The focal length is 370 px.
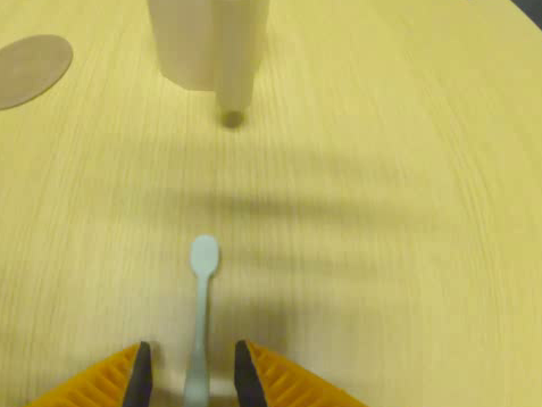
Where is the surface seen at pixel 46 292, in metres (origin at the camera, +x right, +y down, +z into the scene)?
(-0.108, 0.050, 0.155)

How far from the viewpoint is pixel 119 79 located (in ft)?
0.747

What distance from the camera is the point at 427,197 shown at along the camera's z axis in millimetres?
212

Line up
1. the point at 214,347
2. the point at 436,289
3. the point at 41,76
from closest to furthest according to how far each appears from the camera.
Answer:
the point at 214,347
the point at 436,289
the point at 41,76

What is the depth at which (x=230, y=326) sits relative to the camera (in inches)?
6.41

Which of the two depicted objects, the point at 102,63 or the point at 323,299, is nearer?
the point at 323,299

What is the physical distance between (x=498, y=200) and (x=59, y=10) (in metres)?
0.402

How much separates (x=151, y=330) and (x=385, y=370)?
4.56 inches

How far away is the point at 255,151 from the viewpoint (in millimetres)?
211

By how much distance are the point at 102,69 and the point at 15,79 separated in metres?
0.073

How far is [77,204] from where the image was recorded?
18.0 cm

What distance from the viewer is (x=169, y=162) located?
0.657 ft

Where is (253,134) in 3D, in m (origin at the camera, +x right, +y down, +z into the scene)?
(-0.009, -0.046, 0.217)

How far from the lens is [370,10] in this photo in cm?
30.8

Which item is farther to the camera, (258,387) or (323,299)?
(323,299)

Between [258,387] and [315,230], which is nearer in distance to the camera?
[258,387]

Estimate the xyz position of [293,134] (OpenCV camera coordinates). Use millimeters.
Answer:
(15, -46, 220)

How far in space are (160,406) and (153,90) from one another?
208 mm

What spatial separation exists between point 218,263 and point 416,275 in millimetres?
105

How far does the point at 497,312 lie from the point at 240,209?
0.167 metres

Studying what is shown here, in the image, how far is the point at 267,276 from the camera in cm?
17.7

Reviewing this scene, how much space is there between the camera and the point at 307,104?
23.4cm

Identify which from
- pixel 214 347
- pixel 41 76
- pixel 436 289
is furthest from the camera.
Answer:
pixel 41 76
